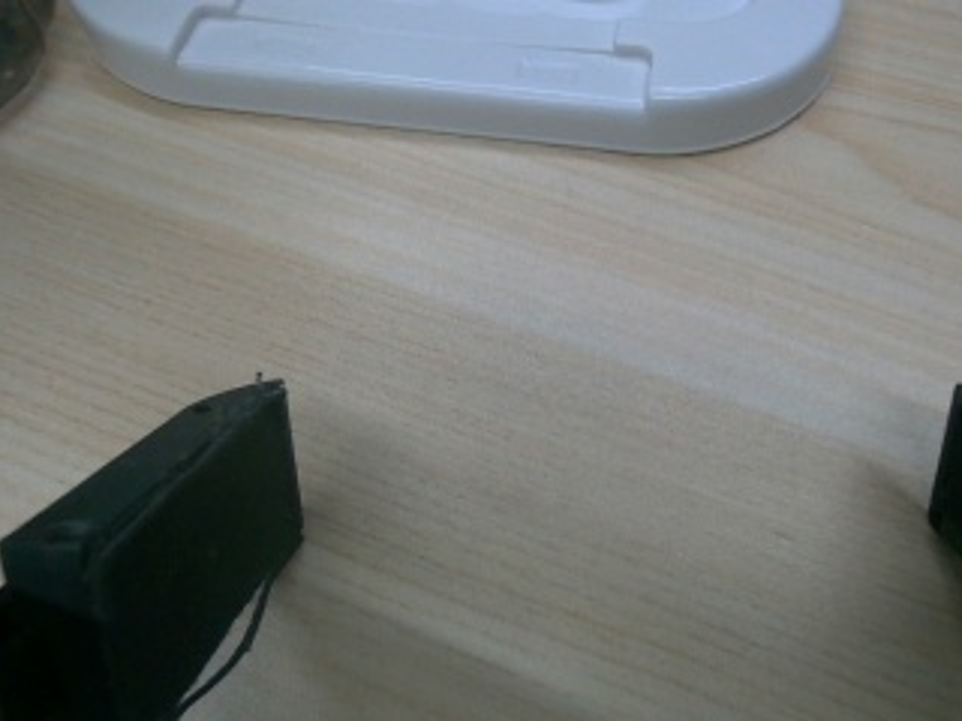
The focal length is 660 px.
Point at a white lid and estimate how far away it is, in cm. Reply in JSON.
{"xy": [641, 76], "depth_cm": 12.5}
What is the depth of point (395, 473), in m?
0.10
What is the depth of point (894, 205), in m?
0.12
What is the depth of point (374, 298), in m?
0.12
